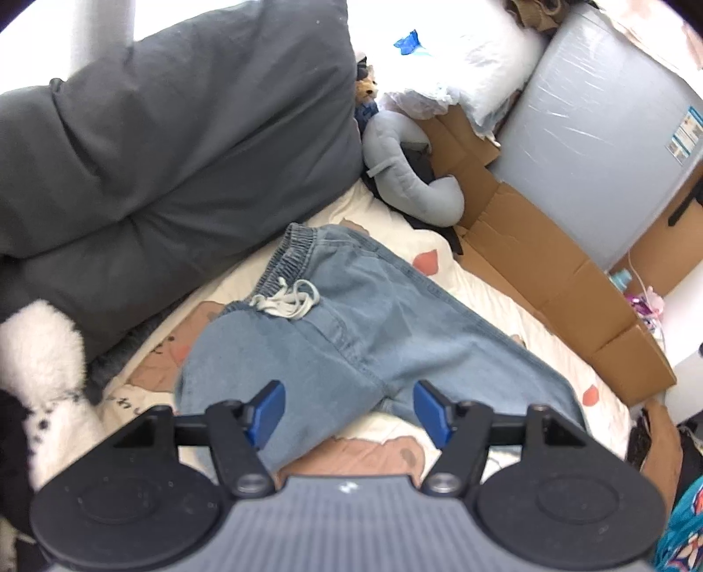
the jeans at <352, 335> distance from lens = 49 centimeters.
